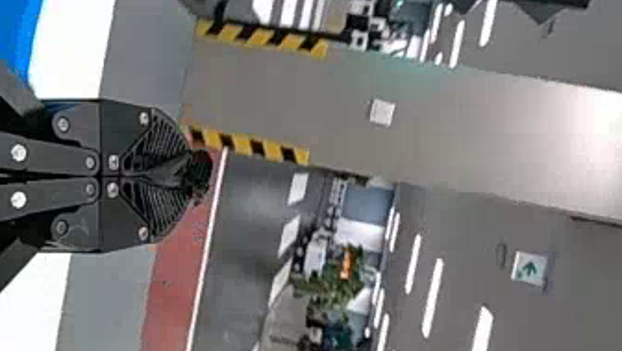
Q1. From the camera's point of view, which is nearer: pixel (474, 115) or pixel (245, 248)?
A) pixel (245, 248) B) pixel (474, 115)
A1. B)

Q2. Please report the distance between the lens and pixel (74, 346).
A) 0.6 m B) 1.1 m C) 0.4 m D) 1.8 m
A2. D)

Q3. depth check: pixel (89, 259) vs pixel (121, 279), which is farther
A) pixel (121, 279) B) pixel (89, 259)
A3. A)

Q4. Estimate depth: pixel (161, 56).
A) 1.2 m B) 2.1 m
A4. B)

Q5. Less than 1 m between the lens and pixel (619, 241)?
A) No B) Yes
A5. A)

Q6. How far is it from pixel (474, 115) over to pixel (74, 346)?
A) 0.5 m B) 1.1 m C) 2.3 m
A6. C)

